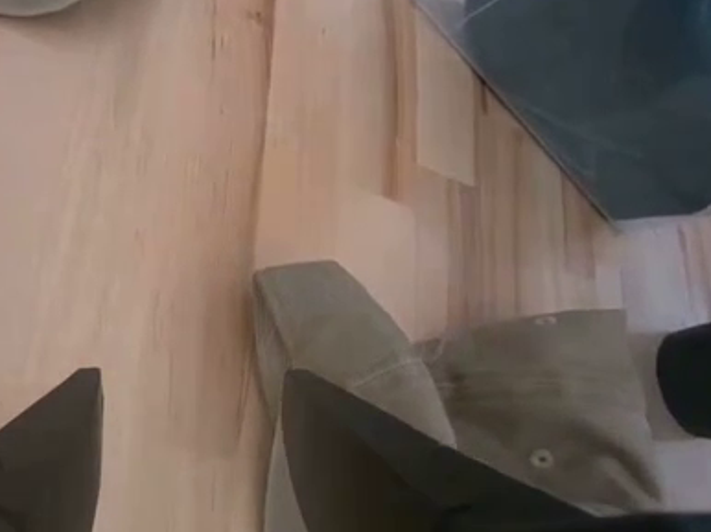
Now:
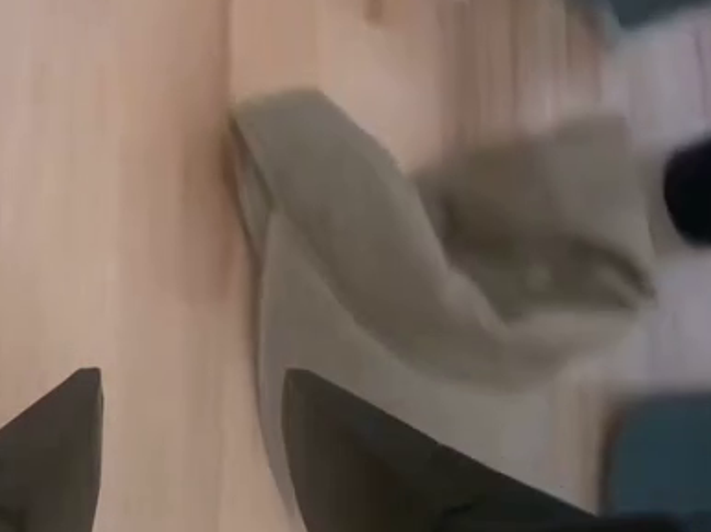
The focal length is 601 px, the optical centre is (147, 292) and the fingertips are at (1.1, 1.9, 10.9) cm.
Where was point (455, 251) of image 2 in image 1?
[460, 421]
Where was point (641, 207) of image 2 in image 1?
[638, 393]
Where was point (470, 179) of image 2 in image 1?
[474, 351]
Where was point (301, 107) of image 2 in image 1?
[316, 270]
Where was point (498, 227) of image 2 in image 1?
[502, 403]
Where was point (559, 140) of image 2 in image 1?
[559, 323]
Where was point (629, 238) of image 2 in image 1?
[626, 427]
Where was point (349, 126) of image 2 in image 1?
[360, 292]
